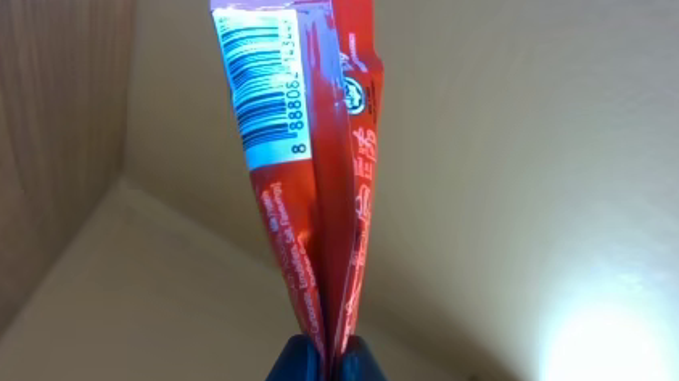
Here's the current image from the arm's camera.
The white barcode label: how wide? Report lengths in meters.
I'd put it at 0.014 m.

Next: overall length of the white barcode label. Report lengths in meters.
Best guess, 0.029 m.

